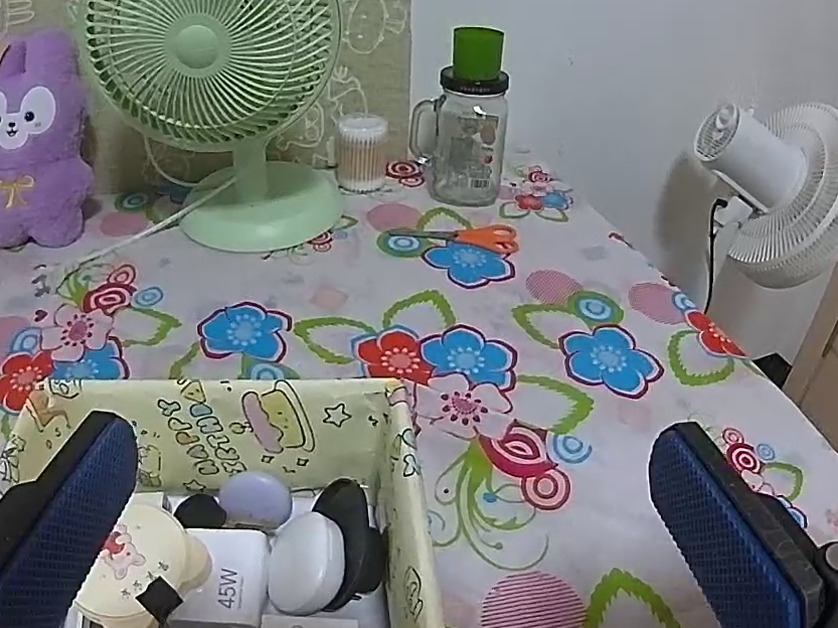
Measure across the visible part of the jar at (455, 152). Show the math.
Actual size ≈ 13.9 cm
Edges: (451, 204), (462, 77)
Apparent size = sqrt((462 - 451)^2 + (204 - 77)^2) = 127 px
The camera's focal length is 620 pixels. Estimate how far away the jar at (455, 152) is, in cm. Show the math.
Distance from the camera = focal length * actual size / apparent size = 620 * 13.9 / 127 = 67.9 cm
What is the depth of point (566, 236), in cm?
61.5
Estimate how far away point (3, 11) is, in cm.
54.5
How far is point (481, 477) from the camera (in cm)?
36.1
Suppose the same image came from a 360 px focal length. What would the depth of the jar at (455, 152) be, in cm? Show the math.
Distance from the camera = focal length * actual size / apparent size = 360 * 13.9 / 127 = 39.4 cm
